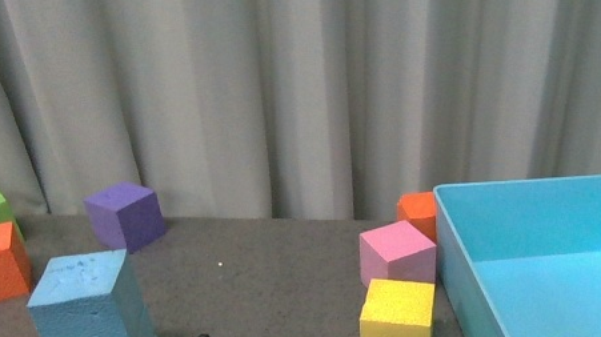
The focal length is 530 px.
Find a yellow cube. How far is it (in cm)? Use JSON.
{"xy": [396, 320], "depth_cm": 43.0}
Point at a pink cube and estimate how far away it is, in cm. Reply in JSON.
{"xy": [396, 251], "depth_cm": 52.8}
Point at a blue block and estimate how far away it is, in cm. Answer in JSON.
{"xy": [85, 304], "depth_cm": 37.4}
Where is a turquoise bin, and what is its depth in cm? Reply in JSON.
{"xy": [568, 271], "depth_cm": 60.5}
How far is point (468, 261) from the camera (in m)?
0.443
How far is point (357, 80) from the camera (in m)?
0.666
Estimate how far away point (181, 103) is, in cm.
64.8
